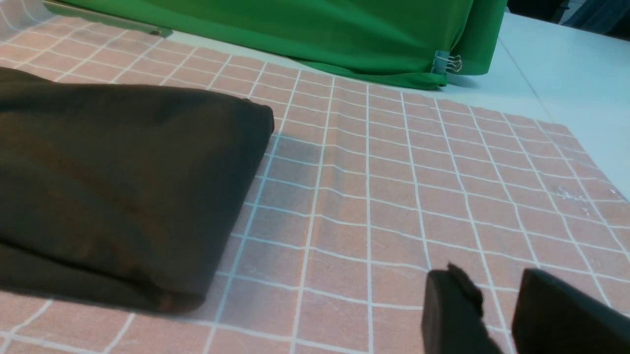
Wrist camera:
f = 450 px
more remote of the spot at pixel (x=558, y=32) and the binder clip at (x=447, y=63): the spot at pixel (x=558, y=32)
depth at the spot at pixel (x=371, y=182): 42 centimetres
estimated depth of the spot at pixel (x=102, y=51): 53 centimetres
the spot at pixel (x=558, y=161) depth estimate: 53 centimetres
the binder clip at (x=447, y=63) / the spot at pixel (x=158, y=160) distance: 49 centimetres
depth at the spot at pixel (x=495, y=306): 32 centimetres
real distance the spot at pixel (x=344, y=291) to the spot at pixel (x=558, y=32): 105 centimetres
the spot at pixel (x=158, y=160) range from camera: 32 centimetres
